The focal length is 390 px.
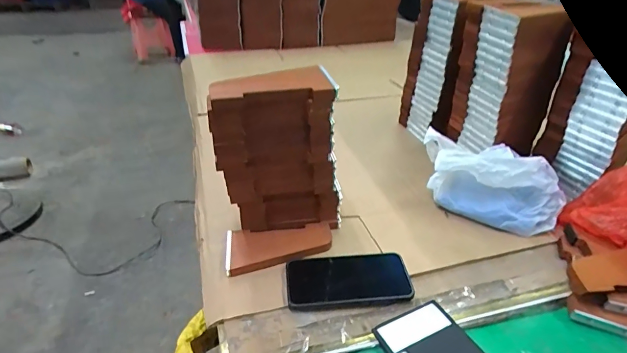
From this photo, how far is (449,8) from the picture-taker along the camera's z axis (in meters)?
0.777

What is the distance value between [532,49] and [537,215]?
26.0 cm

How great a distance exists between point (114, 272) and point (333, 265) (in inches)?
48.72

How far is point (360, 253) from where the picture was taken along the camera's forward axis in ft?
1.869

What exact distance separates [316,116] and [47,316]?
52.20 inches

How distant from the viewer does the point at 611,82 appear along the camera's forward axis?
0.592m

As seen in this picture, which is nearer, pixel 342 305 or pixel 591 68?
pixel 342 305

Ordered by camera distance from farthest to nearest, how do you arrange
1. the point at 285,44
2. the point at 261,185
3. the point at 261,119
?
the point at 285,44, the point at 261,185, the point at 261,119

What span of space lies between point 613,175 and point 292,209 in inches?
19.47

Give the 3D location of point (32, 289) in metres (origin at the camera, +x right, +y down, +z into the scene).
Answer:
(-1.023, 0.409, 1.414)

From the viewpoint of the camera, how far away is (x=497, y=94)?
0.650 m

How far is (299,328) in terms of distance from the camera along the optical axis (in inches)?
18.48

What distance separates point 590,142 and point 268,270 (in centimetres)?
56.0

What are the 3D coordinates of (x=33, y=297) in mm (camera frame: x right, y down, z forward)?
(-1000, 430, 1387)

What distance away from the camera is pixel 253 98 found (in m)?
0.435

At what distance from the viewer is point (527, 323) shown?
482 millimetres

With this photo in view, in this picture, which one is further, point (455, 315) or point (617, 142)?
point (617, 142)

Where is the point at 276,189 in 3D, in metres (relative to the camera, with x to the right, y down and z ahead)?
(-0.053, 0.018, 0.556)

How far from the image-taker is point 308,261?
0.553m

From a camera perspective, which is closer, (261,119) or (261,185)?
(261,119)

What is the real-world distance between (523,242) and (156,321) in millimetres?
1129

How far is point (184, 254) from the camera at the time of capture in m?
1.461

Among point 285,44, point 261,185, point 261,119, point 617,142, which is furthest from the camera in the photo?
point 285,44
